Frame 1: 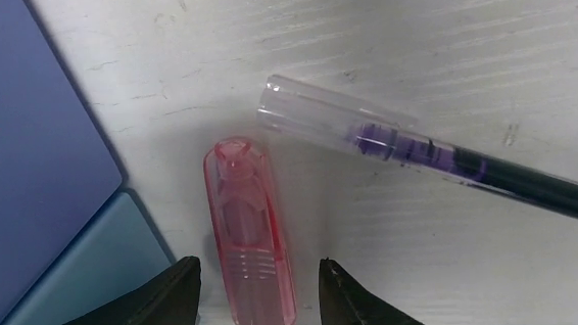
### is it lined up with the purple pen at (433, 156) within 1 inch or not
no

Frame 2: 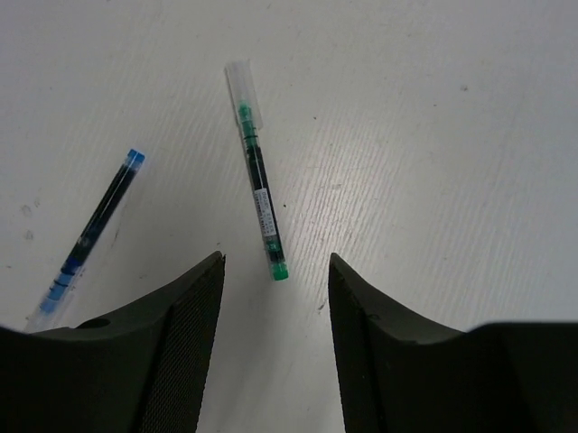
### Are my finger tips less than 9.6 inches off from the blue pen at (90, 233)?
yes

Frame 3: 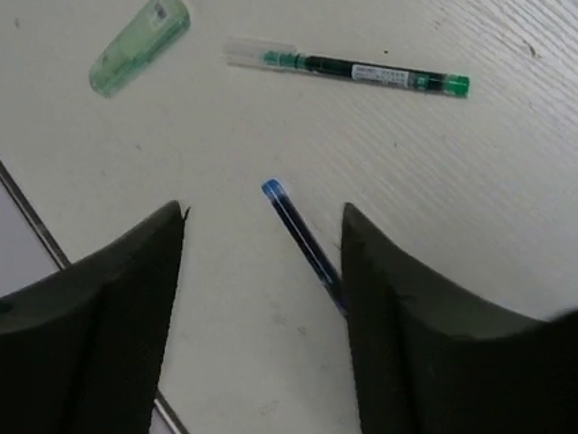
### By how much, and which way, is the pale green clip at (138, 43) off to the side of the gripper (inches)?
left 3 inches

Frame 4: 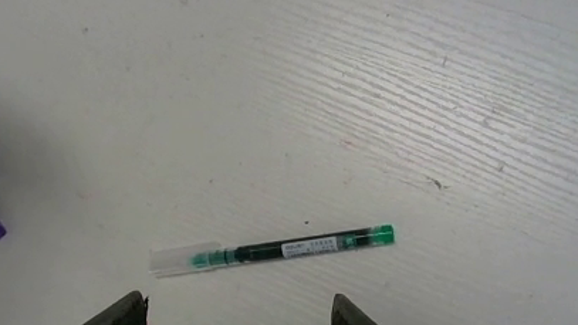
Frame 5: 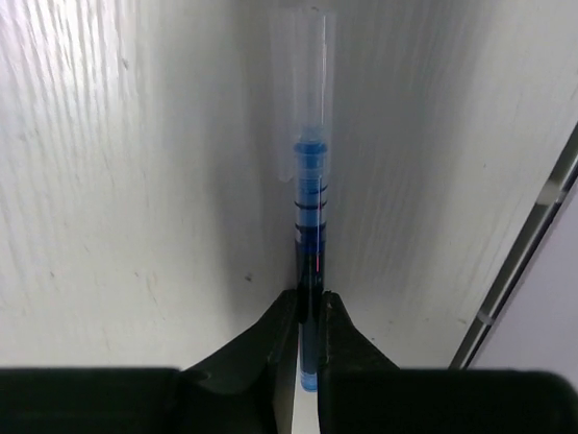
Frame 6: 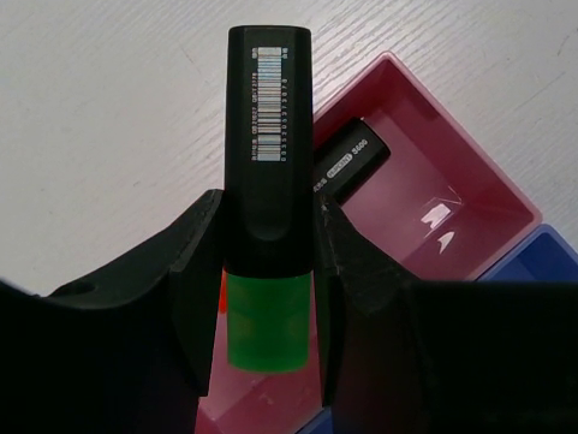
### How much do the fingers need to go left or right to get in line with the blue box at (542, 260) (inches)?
right 4 inches

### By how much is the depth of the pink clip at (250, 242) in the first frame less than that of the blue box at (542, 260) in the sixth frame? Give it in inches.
1 inch

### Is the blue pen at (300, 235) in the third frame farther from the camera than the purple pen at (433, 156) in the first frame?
yes

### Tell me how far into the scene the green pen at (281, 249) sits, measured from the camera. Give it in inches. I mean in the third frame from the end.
12 inches

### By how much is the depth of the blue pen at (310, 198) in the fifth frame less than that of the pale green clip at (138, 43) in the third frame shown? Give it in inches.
8 inches

